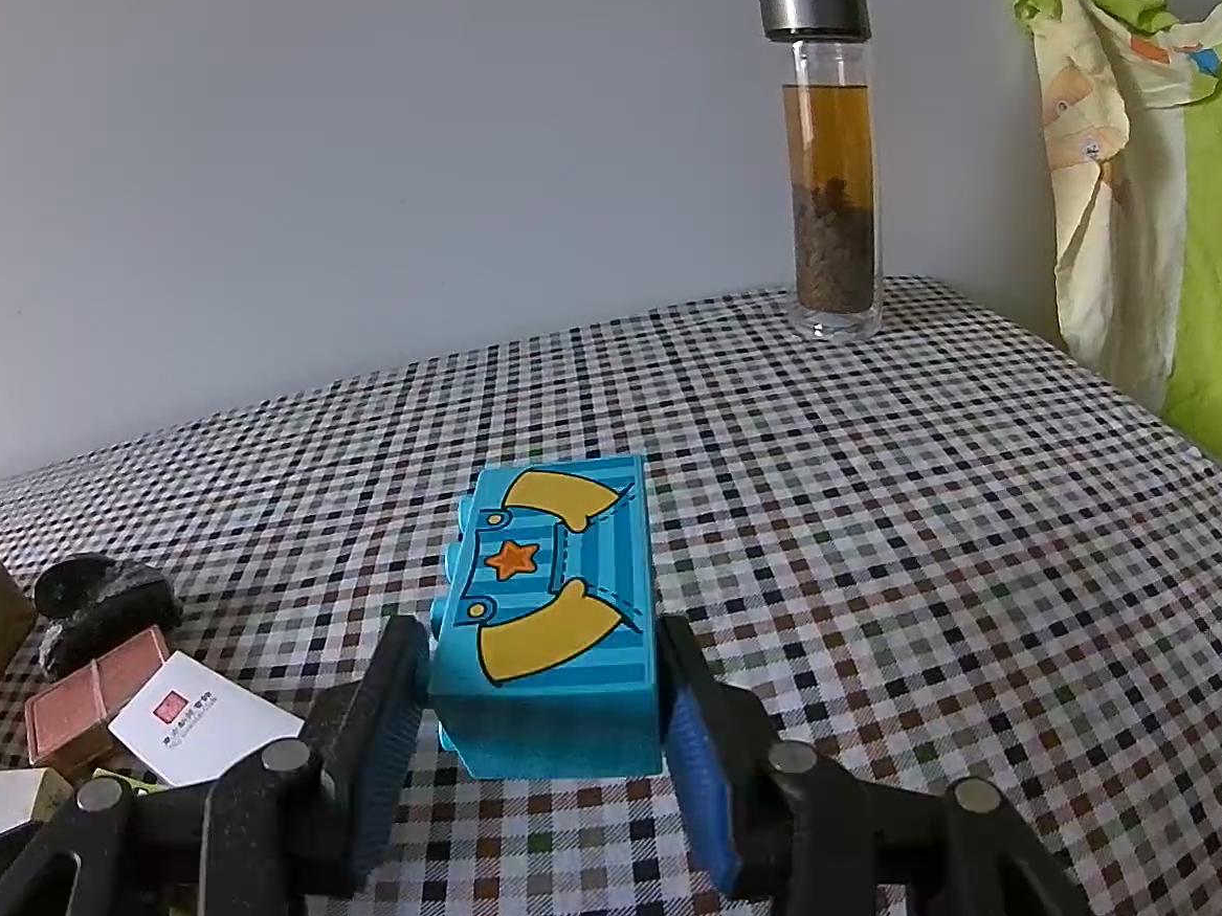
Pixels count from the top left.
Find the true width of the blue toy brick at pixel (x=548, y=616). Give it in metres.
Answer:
0.038 m
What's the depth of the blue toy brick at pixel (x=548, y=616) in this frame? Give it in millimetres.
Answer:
107 mm
